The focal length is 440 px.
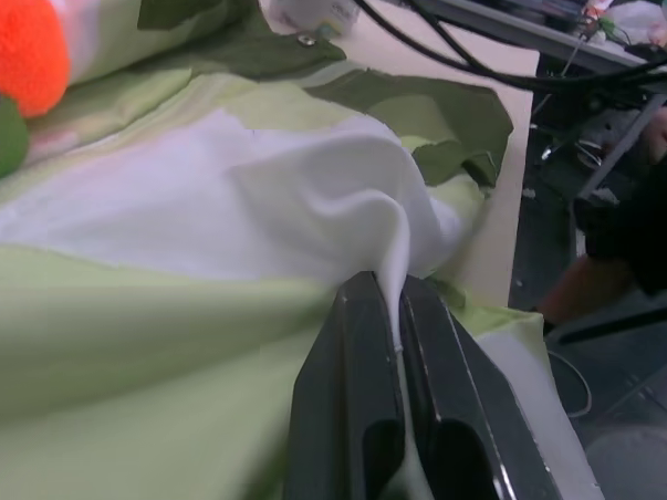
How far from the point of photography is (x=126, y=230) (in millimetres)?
102

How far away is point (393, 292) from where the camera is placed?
0.080 meters

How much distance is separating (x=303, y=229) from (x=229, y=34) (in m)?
0.204

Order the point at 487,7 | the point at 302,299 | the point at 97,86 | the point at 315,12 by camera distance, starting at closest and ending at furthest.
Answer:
the point at 302,299
the point at 97,86
the point at 315,12
the point at 487,7

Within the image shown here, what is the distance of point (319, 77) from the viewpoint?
253mm

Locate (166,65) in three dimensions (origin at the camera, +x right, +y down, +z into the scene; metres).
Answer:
(-0.077, -0.085, 0.201)

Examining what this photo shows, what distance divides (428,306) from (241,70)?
0.185 meters

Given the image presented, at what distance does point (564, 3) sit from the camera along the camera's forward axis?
973 mm

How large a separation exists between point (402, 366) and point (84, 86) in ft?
0.567

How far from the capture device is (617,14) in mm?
1055

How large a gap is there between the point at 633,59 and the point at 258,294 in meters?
1.181

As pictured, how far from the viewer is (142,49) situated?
193 millimetres

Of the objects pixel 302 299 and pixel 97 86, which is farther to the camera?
pixel 97 86

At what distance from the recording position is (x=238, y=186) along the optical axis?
0.362 ft

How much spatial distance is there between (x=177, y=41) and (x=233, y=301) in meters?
0.178

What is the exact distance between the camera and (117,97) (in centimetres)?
16.9

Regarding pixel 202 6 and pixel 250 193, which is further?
pixel 202 6

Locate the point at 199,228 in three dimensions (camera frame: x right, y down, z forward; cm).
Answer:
(-3.2, -0.5, 10.3)

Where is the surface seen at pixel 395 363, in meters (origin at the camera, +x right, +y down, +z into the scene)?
(0.010, 0.018, 0.068)

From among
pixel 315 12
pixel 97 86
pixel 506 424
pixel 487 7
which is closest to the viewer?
pixel 506 424

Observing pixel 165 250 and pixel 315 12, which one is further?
pixel 315 12

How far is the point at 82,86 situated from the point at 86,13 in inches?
1.10

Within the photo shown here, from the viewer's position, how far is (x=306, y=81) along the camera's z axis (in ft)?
0.799
